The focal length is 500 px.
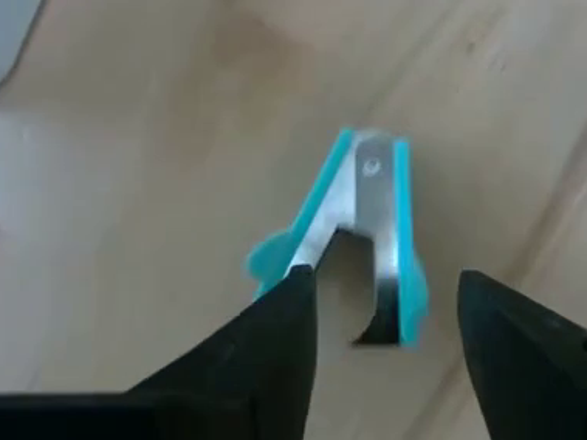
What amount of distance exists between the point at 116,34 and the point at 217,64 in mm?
38

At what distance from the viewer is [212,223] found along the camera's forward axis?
0.570ft

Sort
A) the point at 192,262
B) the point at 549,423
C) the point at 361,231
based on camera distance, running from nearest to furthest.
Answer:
the point at 549,423 < the point at 361,231 < the point at 192,262

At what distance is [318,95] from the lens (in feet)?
0.534

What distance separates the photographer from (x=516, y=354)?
0.241 ft

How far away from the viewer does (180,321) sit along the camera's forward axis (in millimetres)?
179

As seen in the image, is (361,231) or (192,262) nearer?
(361,231)

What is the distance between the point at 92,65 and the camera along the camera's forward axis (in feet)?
0.587

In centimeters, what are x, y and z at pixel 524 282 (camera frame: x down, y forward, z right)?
(2.0, 15.3, 7.3)

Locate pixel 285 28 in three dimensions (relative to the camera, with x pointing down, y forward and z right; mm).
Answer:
(-63, 164, -2)

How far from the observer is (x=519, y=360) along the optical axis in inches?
2.85

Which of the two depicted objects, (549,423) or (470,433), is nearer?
(549,423)

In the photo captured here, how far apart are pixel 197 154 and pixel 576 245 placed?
127mm

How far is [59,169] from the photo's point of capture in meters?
0.184

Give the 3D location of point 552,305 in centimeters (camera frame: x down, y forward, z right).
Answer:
(2.7, 15.1, 8.2)

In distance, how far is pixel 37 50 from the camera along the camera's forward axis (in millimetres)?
182

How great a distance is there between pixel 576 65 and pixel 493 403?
0.373ft

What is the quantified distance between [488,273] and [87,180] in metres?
0.140

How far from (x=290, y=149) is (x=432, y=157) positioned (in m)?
0.047

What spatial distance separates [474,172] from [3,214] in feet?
0.544

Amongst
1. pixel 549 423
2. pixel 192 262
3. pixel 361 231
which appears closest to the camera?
pixel 549 423

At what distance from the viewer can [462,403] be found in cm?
16.0
